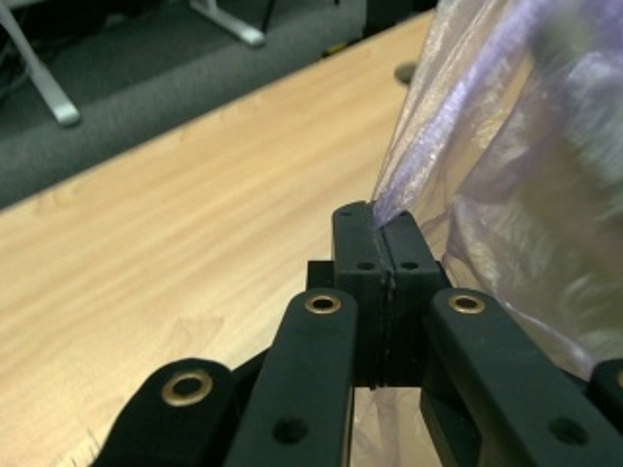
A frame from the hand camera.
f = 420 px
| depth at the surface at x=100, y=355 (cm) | 25 |
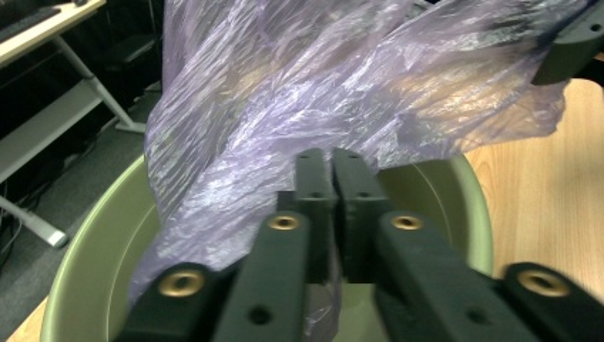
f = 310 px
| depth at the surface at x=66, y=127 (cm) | 168 |
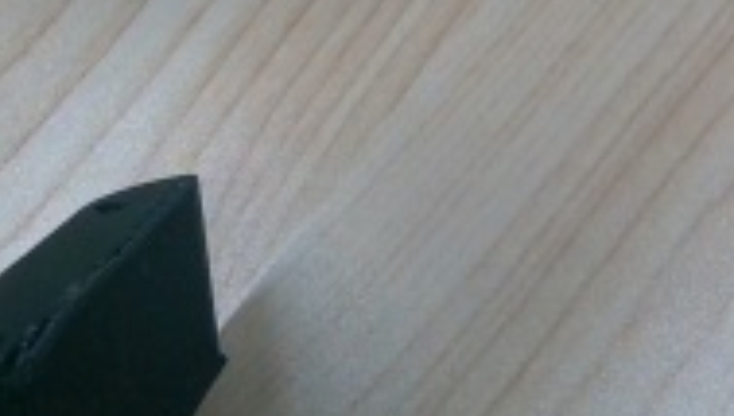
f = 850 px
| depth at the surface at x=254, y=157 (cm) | 12 |
